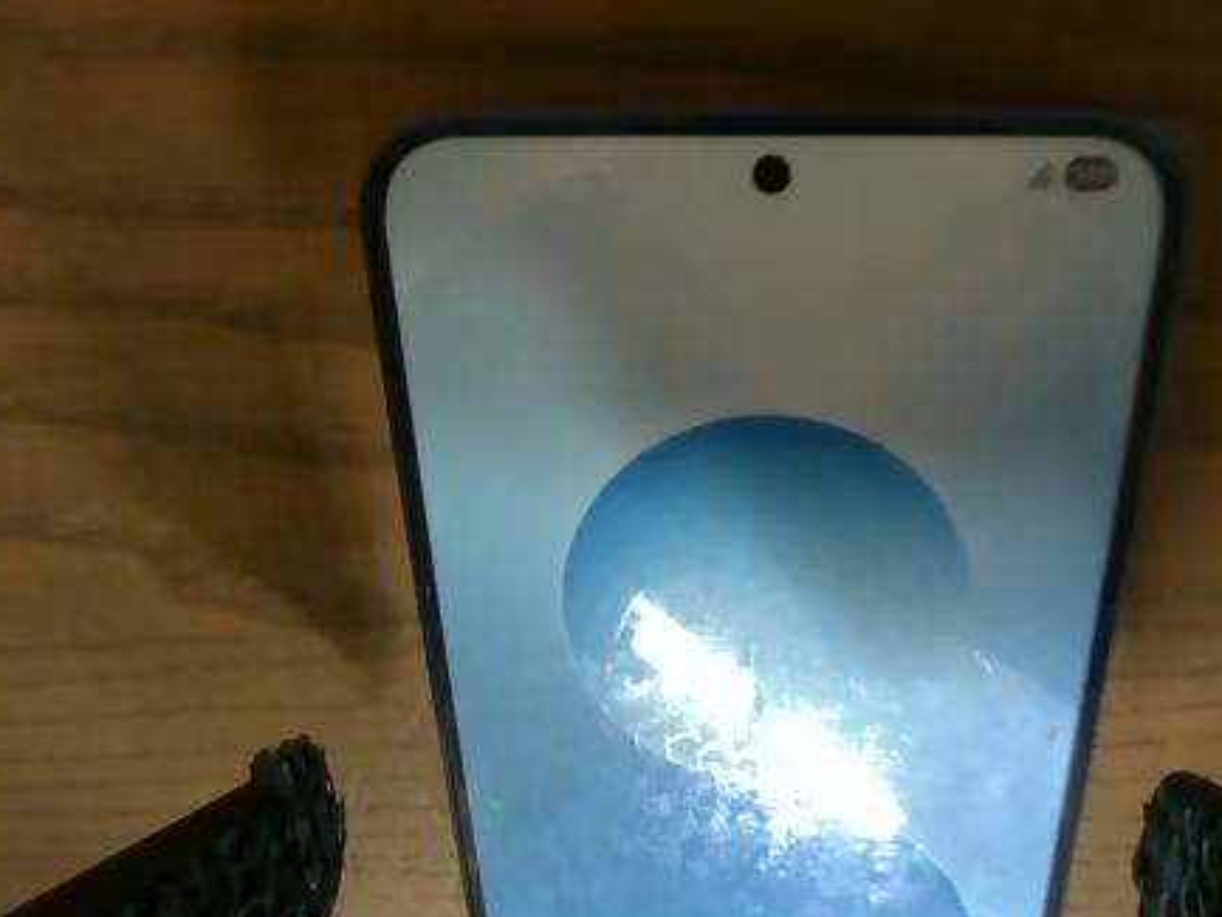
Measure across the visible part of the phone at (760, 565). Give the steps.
Actual size ~ 7.9 cm
Endpoints: (416, 565), (1118, 565)
Size in the image = 1118 - 416 = 702 px
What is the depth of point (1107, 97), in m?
0.09
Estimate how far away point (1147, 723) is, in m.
0.12
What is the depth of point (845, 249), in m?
0.09
